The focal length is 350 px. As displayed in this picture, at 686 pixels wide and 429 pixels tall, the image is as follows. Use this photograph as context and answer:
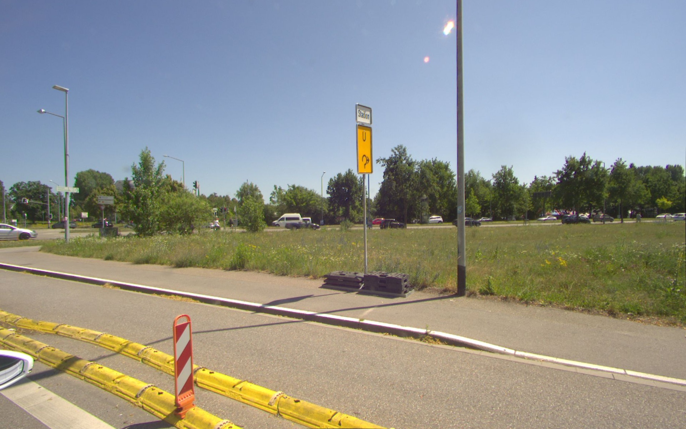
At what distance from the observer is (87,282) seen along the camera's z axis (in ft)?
29.8

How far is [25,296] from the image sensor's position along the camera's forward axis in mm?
7366

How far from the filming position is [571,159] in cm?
5563

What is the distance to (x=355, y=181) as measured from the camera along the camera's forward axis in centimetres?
6835

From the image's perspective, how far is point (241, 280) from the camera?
8.39 meters

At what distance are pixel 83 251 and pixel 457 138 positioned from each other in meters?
15.7

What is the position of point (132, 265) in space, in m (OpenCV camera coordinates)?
(-6.81, 1.38, 11.32)

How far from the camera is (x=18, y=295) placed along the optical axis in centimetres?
754

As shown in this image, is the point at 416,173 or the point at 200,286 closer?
the point at 200,286

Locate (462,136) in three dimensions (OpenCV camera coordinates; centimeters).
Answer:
(216, -147, 637)

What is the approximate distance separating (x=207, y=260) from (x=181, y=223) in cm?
1609

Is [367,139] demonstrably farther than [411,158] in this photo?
No

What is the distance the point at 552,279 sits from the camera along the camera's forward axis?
7.05 metres

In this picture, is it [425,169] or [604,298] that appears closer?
[604,298]

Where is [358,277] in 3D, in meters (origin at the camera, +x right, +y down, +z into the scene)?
(0.31, 1.09, 7.05)

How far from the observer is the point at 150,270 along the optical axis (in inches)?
406

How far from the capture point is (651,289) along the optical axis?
6308 mm

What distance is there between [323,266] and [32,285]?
728 centimetres

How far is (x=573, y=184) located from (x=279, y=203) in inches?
1993

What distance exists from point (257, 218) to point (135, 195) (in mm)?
10765

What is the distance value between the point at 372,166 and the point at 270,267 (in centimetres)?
408

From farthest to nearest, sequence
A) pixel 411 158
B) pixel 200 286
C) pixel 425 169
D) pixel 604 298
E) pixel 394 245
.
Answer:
pixel 411 158 > pixel 425 169 > pixel 394 245 > pixel 200 286 > pixel 604 298

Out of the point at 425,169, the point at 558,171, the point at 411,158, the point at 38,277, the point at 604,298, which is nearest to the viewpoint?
the point at 604,298
